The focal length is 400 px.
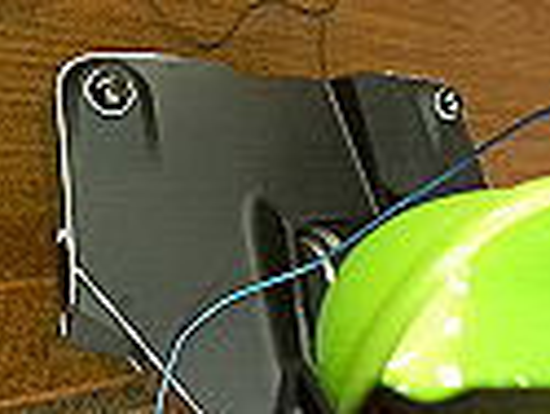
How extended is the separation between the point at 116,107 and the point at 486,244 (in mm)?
403

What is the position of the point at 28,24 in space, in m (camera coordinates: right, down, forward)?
(-0.354, -0.263, 0.553)

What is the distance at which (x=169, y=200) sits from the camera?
0.438 metres

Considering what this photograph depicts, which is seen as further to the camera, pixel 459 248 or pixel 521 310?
pixel 521 310

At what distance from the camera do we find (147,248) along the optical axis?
41.3cm

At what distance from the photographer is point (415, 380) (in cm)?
15.4

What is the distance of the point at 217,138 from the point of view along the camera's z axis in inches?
19.13

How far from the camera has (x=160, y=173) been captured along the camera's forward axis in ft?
1.455

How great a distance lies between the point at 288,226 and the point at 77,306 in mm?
232

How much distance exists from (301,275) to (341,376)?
311mm

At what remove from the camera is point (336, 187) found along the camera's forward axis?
23.07 inches

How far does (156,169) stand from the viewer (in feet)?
1.454

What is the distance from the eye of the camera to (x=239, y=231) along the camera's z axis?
0.456 m

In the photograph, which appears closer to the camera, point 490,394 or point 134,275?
point 490,394

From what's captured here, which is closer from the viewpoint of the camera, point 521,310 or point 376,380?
point 376,380

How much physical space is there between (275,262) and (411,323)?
1.110 feet

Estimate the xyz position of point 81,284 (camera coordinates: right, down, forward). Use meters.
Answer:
(-0.190, 0.075, 0.379)

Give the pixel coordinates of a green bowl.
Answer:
[481, 297]
